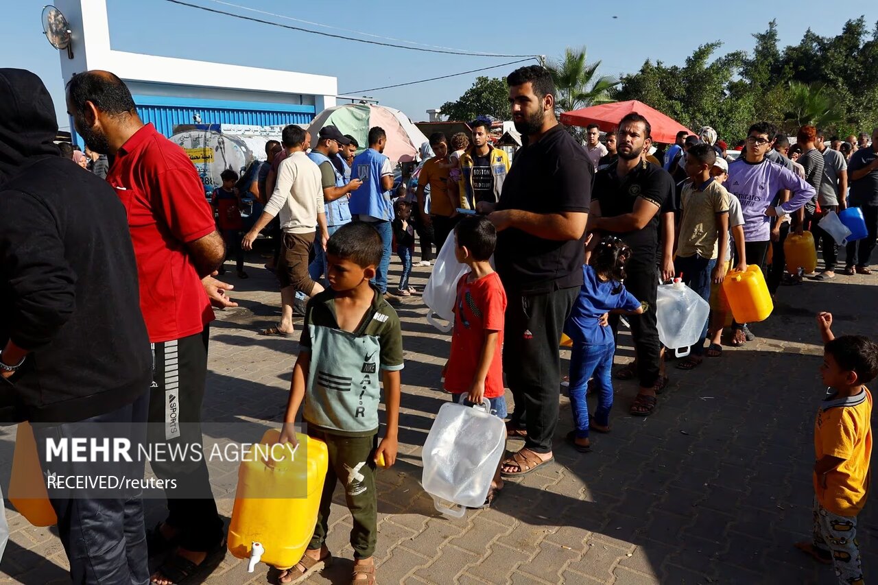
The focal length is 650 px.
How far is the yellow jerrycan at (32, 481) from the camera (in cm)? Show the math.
Edges: (18, 424), (46, 527)
Real span ≈ 37.8 cm
Span in pixels = √((46 − 18)² + (527 − 424)²) = 107 px
Distance = focal length × real span ÷ span in pixels = 650 × 37.8 ÷ 107 = 229.6 cm
